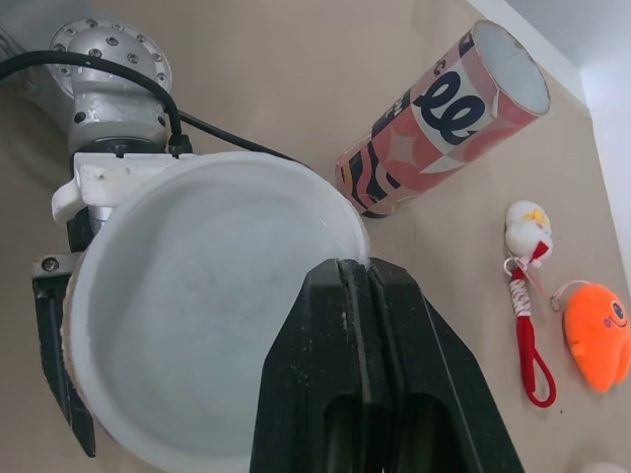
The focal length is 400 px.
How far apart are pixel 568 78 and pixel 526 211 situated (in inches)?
17.49

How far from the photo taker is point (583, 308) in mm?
395

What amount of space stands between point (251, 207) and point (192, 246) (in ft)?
0.06

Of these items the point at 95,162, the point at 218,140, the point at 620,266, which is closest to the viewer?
the point at 95,162

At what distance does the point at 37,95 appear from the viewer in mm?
202

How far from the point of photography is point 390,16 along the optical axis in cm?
45.5

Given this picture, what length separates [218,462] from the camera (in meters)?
0.09

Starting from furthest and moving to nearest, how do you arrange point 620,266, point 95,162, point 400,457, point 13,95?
point 620,266 > point 13,95 > point 95,162 > point 400,457

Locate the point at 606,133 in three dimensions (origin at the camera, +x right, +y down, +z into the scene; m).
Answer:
(0.469, -0.166, 0.634)

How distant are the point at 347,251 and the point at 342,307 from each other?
0.121 feet

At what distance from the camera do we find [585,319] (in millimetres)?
390

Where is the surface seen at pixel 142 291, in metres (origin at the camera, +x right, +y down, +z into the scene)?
(-0.041, 0.013, 0.095)

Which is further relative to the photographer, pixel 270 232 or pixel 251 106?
pixel 251 106

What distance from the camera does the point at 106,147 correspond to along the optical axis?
188 millimetres

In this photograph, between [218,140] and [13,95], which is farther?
[218,140]

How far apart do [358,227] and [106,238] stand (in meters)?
0.06

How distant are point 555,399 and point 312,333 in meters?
0.40

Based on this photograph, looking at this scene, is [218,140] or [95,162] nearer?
[95,162]

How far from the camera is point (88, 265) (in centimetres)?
8.0

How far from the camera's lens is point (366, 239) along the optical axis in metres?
0.10

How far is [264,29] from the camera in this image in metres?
0.34

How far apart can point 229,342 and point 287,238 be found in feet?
0.10

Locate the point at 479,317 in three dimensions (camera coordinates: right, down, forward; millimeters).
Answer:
(145, 72, 352)
